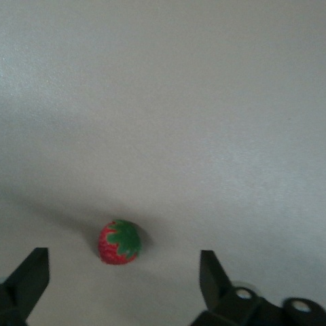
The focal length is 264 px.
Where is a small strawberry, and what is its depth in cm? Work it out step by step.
Pixel: (119, 242)
Endpoints: (119, 219), (119, 264)
Size in the image = 264 - 219 = 45 px
Real size ≈ 3.1 cm
Depth = focal length · real size / size in the image = 264 · 3.1 / 45 = 18.2 cm
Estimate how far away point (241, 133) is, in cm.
20.2
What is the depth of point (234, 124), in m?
0.202
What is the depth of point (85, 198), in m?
0.201
